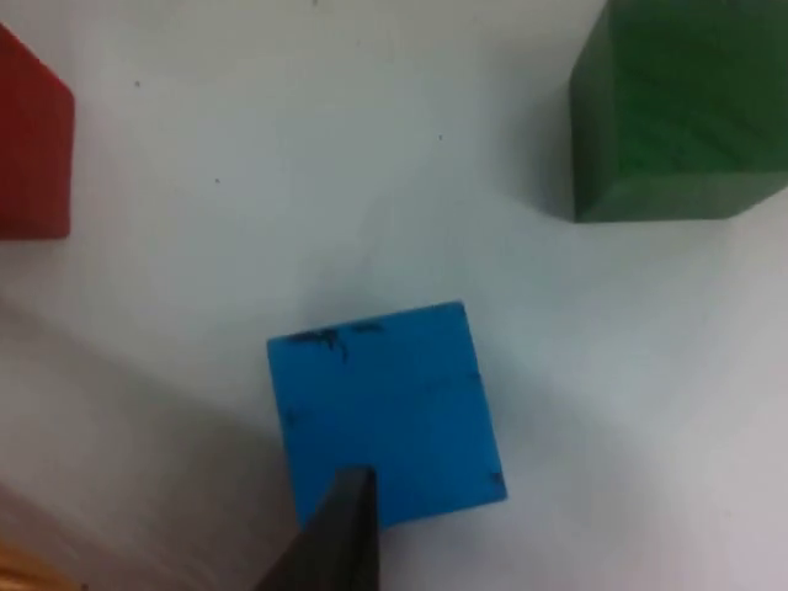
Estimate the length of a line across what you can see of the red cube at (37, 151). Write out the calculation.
Physical span ~ 5.2 cm
Edges: (37, 58), (37, 238)
Span in the image = 238 - 58 = 180 px
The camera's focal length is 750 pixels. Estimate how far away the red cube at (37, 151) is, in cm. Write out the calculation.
Distance from the camera = focal length * physical span / span in the image = 750 * 5.2 / 180 = 21.7 cm
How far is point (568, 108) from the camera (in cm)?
23.7
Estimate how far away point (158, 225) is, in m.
0.235
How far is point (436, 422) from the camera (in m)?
0.175
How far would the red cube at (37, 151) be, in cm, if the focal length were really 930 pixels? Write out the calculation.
Distance from the camera = focal length * physical span / span in the image = 930 * 5.2 / 180 = 26.9 cm
